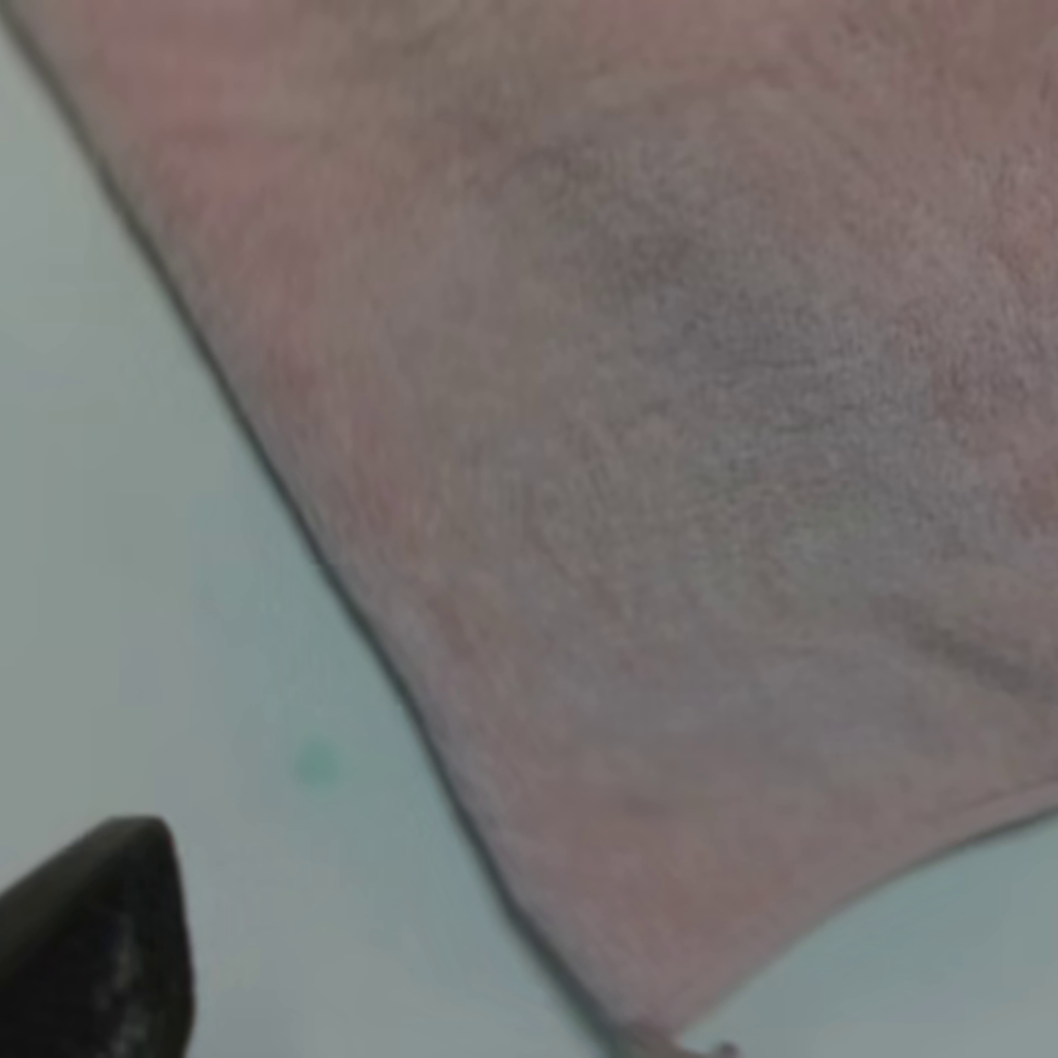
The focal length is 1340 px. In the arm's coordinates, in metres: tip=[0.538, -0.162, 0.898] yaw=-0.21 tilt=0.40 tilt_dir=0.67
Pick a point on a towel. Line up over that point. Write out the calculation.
Towel: at (750, 441)
Spot straight below the gripper: (485, 624)
Gap right in the picture ~ 0.049 m
Gap up in the picture ~ 0.035 m
Picture right, in the arm's axes = (cos(yaw), sin(yaw)) = (cos(-0.21), sin(-0.21)) = (0.978, -0.208)
Picture up, in the arm's axes = (-sin(yaw), cos(yaw)) = (0.208, 0.978)
Move = gap right * picture right + gap up * picture up = 0.049 * (0.978, -0.208) + 0.035 * (0.208, 0.978) = (0.055, 0.024) m
Target = tip + move = (0.538, -0.162) + (0.055, 0.024) = (0.593, -0.138) m
Length of the move = sqrt(0.055**2 + 0.024**2) = 0.060 m
Lined up already (within 0.02 m)? 0.060 >= 0.02, so no
